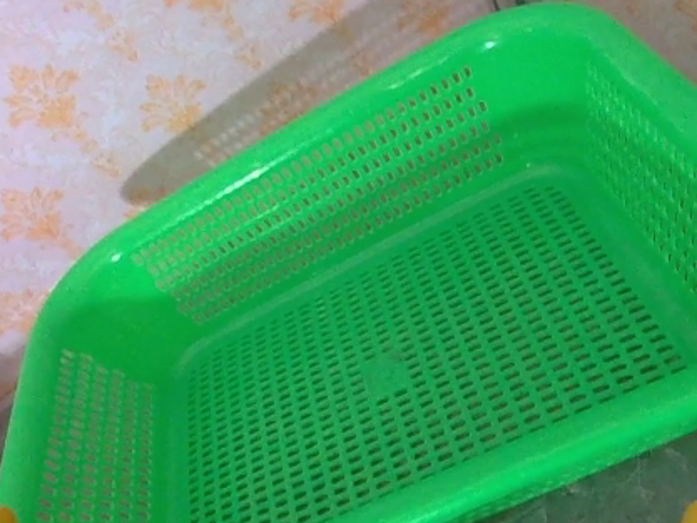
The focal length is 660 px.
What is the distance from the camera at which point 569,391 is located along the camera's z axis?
1.024ft

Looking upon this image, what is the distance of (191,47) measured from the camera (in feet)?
1.631

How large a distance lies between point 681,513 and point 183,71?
0.435m

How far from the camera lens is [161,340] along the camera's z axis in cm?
44.8

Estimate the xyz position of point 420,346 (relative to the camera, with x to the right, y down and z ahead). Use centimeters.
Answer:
(4.1, 4.9, 37.2)

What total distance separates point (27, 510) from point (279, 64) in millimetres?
369

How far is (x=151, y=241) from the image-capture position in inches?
16.43

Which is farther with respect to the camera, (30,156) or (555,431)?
(30,156)

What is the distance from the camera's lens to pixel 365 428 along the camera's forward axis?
354 mm

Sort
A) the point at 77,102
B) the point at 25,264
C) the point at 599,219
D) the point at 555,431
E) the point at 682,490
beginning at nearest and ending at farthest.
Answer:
the point at 555,431 → the point at 682,490 → the point at 599,219 → the point at 77,102 → the point at 25,264

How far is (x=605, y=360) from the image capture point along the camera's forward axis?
1.036 ft

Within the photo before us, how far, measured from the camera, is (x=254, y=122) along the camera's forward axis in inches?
21.53

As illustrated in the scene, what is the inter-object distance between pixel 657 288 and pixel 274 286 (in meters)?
0.239

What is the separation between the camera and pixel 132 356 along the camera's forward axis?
432 mm

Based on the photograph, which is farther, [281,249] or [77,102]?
[77,102]

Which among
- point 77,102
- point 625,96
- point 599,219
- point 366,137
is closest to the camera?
point 625,96

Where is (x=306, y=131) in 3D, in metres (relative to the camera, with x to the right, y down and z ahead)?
(-0.025, -0.078, 0.397)

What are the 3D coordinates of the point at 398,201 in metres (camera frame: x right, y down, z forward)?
(0.032, -0.039, 0.425)

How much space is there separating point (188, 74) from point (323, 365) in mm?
257

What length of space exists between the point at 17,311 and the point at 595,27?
489 millimetres

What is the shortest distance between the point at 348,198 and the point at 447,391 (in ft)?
0.469

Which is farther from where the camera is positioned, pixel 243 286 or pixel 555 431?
pixel 243 286

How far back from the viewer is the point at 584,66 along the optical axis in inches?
13.49
